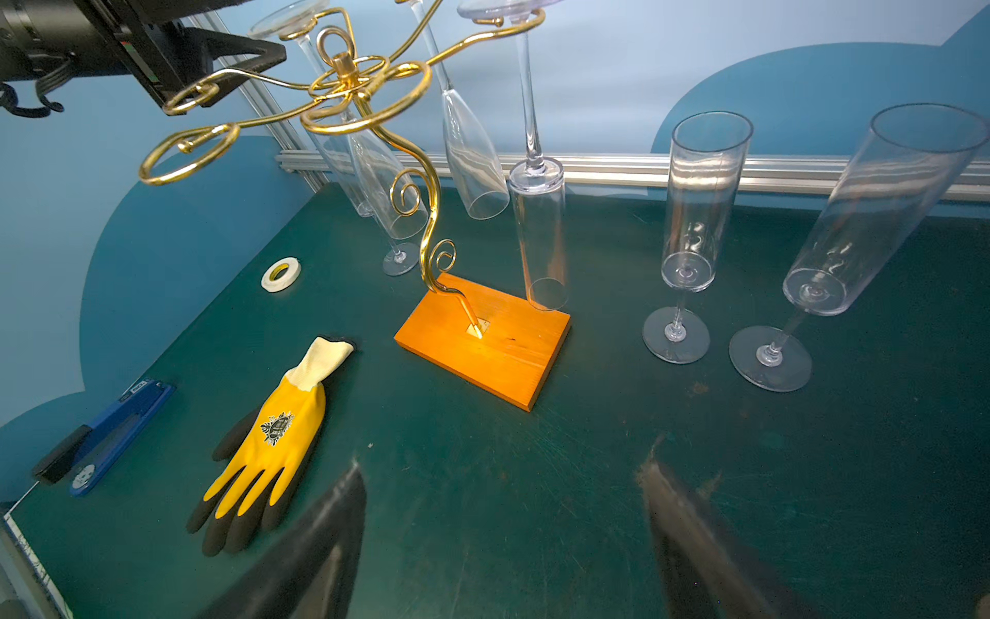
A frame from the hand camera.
Q: If the photo were rotated a quarter turn clockwise, would the yellow glove end up nearer the bottom or top?
A: top
Q: If I widen the canvas only on the side where the yellow glove lies relative to the gripper, do I extend the left or right edge?
A: left
